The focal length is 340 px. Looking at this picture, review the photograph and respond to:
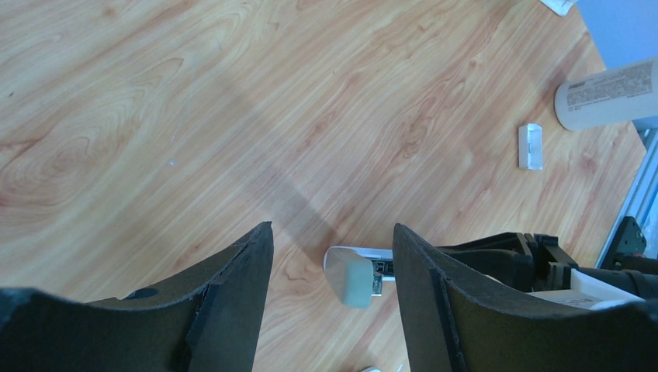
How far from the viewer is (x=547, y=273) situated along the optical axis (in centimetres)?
20.0

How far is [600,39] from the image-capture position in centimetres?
57.7

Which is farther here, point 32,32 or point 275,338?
point 275,338

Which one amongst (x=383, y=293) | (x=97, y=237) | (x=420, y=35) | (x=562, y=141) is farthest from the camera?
(x=562, y=141)

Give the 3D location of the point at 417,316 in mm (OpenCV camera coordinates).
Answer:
(26, 40, 105)

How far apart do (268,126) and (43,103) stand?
0.150 m

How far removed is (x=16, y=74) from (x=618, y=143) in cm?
76.2

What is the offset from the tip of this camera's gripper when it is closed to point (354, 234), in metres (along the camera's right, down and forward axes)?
(0.020, 0.026, 0.170)

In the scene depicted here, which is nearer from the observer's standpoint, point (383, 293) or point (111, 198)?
point (111, 198)

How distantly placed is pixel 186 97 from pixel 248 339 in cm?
21.0

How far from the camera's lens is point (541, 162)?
1.424ft

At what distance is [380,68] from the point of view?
1.118ft

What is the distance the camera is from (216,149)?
10.45 inches

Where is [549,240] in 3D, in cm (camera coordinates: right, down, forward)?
(16.5, 3.9, 25.5)

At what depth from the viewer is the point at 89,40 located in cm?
22.9

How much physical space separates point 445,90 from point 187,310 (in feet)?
1.245

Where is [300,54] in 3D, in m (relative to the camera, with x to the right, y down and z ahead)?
(-0.031, -0.121, 0.301)

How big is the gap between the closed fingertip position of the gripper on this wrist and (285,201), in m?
0.146

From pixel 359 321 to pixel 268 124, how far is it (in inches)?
7.89

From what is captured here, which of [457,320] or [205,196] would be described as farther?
[205,196]

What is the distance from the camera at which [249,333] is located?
0.106 metres

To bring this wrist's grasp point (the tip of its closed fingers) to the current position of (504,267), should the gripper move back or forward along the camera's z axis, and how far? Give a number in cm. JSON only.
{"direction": "forward", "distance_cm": 6.0}

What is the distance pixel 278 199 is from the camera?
0.941 feet

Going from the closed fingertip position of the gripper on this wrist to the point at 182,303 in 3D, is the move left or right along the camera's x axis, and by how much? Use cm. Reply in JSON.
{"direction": "left", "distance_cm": 2.7}

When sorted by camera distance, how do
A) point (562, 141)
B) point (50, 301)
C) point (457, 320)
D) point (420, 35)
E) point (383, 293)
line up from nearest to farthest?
point (50, 301) < point (457, 320) < point (383, 293) < point (420, 35) < point (562, 141)

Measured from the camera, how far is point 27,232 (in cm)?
21.1

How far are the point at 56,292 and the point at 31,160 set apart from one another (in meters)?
0.087
